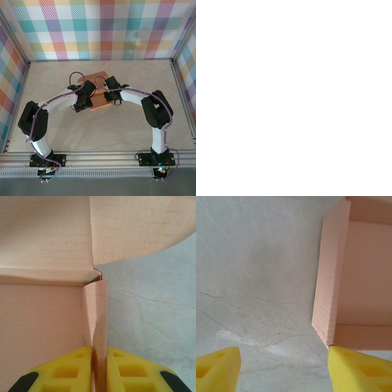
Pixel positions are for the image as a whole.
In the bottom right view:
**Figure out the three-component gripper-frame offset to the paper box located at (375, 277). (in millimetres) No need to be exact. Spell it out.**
right: ninety millimetres, then up: eighteen millimetres, then forward: eighty millimetres

